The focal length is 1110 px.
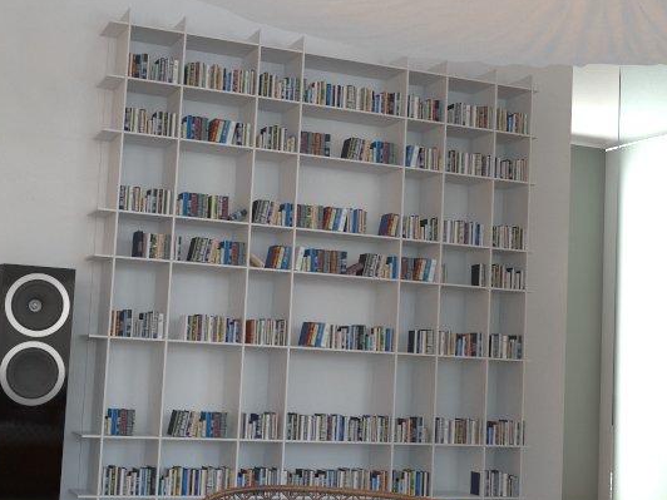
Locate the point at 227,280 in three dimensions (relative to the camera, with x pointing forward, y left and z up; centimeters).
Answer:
(491, 47, -13)

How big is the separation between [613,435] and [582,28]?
1.75 metres

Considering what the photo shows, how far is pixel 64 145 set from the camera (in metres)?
4.66

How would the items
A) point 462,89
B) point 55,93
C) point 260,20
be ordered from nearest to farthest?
1. point 260,20
2. point 55,93
3. point 462,89

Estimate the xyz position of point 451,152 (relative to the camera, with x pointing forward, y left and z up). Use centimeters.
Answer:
(518, -55, 45)

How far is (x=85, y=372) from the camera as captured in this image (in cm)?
462

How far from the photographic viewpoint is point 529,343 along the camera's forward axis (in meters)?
5.50

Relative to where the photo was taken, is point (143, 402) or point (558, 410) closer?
point (143, 402)

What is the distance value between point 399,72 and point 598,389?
4070 millimetres

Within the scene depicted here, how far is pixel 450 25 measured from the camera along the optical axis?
1463 mm

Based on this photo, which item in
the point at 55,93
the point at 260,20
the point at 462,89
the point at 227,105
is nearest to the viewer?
the point at 260,20

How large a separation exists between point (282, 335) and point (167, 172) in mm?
857

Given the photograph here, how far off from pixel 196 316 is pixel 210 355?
30cm

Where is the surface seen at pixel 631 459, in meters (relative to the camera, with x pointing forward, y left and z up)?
(2.90, -0.77, -0.54)

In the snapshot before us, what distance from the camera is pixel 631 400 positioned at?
9.57 feet

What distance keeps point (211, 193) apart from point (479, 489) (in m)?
1.82

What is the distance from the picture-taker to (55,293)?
14.0 ft

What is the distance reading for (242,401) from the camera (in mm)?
4887

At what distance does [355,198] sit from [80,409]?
158 centimetres

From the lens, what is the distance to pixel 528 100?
5368 millimetres

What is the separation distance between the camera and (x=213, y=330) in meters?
4.65

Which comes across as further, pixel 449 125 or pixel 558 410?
pixel 558 410

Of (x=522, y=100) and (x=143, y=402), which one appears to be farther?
(x=522, y=100)
